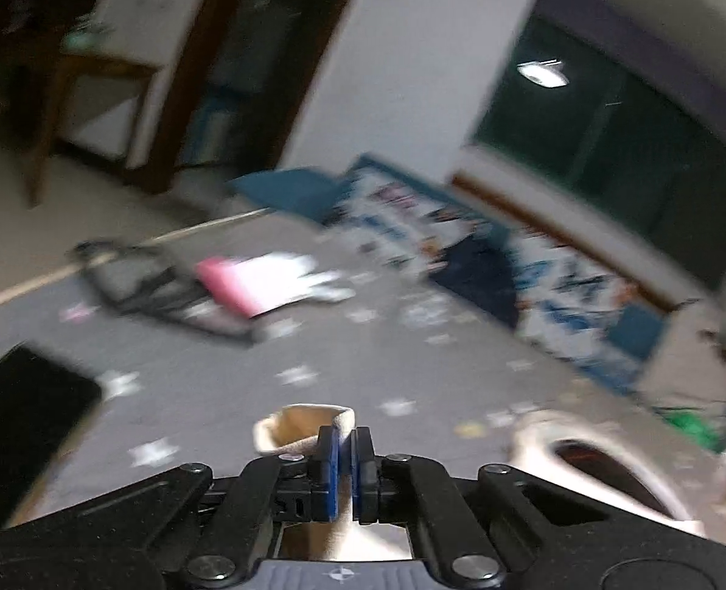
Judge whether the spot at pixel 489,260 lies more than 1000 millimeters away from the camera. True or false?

True

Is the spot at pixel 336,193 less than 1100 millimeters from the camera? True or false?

False

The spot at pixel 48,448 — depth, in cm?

Somewhere near 18.3 centimeters.

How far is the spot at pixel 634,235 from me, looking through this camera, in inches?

That's 100.0 inches.

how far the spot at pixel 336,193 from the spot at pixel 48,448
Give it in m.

About 1.712 meters.

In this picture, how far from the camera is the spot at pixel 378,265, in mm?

Around 704 millimeters.

